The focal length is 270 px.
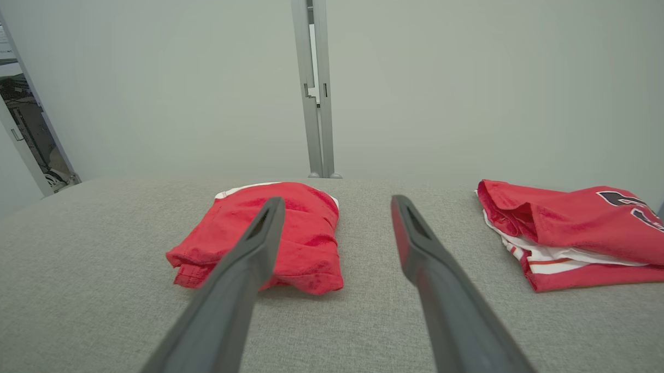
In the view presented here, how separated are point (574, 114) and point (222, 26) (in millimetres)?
923

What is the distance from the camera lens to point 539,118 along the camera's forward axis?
2.172 feet

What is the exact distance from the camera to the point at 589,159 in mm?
683

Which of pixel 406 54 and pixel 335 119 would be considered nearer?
pixel 406 54

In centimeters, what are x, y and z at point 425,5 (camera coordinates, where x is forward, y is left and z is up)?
(59.9, -21.4, 41.2)

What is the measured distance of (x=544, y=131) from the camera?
0.674 metres

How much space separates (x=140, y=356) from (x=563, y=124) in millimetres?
907

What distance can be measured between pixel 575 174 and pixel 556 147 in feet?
0.334

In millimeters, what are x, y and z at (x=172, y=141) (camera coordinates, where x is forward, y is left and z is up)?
(903, 544, 153)

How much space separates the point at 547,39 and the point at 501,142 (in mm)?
248

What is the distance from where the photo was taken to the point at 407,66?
0.664 metres

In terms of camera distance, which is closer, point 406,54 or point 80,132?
point 406,54

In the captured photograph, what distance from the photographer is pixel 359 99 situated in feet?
2.377

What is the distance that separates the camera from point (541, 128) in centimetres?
67.2

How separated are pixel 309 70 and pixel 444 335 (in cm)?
74.4

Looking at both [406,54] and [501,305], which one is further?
[406,54]

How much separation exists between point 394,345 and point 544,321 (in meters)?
0.132

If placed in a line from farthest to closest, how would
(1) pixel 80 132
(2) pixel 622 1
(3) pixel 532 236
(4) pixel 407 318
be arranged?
1. (1) pixel 80 132
2. (2) pixel 622 1
3. (3) pixel 532 236
4. (4) pixel 407 318

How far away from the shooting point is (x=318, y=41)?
678 mm

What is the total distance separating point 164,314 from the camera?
0.252 m

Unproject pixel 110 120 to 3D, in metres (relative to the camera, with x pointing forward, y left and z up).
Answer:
(0.912, 0.781, 0.233)

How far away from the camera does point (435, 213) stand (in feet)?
1.238

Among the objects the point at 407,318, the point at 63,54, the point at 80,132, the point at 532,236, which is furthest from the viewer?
the point at 80,132
